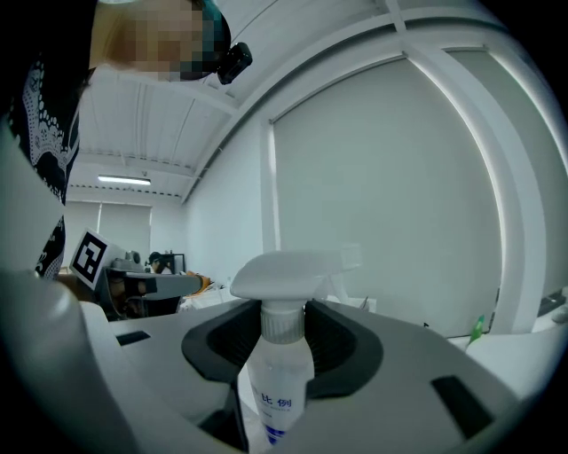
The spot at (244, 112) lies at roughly 126 cm from the camera.
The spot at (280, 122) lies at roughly 128 cm from the camera.
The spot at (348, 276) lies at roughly 79 cm from the camera.
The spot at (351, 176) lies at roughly 81 cm from the camera.
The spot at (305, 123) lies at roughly 106 cm from the camera.
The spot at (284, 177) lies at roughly 119 cm from the camera.
